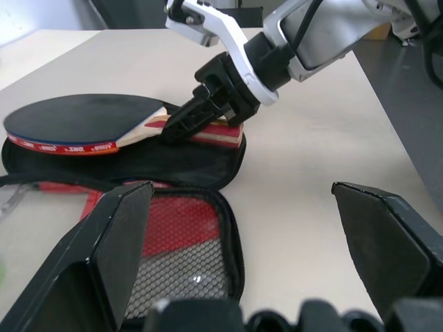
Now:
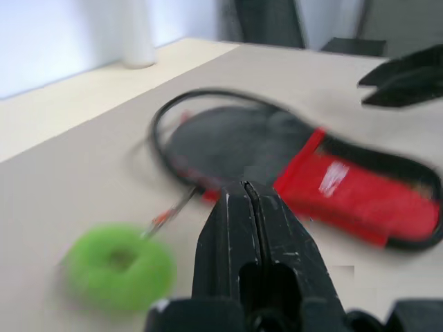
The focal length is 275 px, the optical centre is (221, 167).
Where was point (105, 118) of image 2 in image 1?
out of view
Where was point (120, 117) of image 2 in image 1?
out of view
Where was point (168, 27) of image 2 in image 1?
[12, 19]
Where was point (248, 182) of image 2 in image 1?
on the gripper
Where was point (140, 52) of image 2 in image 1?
out of view
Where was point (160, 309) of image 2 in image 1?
on the gripper
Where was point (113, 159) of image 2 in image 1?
out of view
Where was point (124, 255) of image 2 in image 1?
out of view
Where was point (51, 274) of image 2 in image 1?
out of view
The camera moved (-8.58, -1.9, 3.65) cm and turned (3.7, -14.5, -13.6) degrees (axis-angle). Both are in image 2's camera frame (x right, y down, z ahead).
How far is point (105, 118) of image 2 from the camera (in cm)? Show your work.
In image 1: out of view, so can't triangulate
Depth by eye ≈ 38.2 cm
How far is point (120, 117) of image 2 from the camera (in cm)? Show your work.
In image 1: out of view, so can't triangulate
Depth by eye ≈ 38.2 cm
